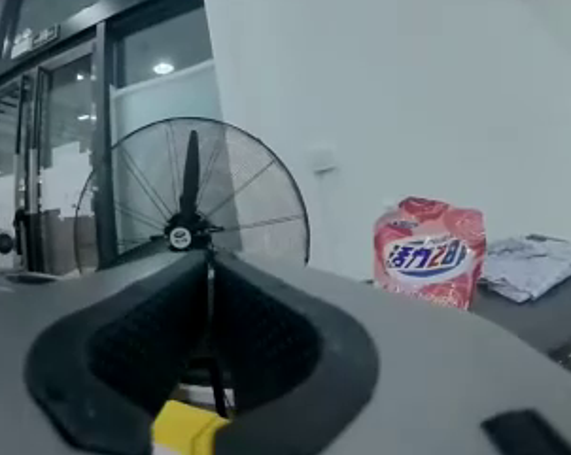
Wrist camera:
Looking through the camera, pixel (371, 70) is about 105.0 centimeters away.
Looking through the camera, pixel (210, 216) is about 95.6 centimeters away.
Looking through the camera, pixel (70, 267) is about 175.0 centimeters away.
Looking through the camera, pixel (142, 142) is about 83.4 centimeters away.
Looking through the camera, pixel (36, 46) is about 149.1 centimeters away.
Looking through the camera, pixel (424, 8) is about 97.3 centimeters away.
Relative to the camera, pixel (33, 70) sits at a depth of 156.8 centimeters.
